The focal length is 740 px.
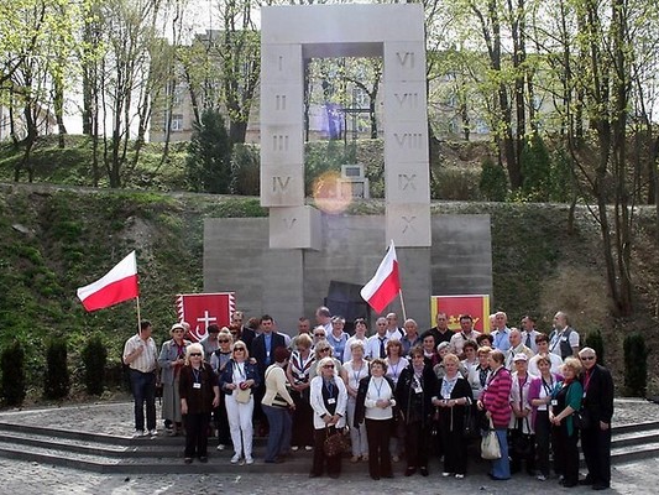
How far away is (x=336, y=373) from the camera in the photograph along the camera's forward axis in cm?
962

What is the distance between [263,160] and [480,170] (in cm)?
1800

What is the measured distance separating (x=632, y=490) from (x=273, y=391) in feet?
15.5

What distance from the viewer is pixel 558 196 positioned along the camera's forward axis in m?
26.5

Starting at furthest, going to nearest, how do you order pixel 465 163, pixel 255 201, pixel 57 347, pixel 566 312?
1. pixel 465 163
2. pixel 255 201
3. pixel 566 312
4. pixel 57 347

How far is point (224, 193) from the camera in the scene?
95.1 feet

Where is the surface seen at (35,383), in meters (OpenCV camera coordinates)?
(-6.94, 3.19, 17.54)

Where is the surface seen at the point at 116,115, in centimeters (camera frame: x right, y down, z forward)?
(-886, -549, 3096)

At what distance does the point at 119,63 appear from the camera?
3039 centimetres

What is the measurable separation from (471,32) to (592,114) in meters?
10.8

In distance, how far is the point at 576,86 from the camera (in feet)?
62.6

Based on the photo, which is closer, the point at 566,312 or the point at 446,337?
the point at 446,337

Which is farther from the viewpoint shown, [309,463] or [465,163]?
[465,163]

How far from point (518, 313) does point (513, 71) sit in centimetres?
670

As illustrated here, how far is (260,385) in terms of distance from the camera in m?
10.5

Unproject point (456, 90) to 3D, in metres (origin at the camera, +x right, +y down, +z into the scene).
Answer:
(4.95, -6.08, 28.60)

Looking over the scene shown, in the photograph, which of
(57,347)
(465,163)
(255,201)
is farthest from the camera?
(465,163)

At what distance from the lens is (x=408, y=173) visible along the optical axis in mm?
16017

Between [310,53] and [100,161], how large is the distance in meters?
22.1

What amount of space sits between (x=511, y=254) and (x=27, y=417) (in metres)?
14.7

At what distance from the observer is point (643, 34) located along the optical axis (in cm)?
1813

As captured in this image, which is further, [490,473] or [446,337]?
[446,337]

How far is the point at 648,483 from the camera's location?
31.4 ft
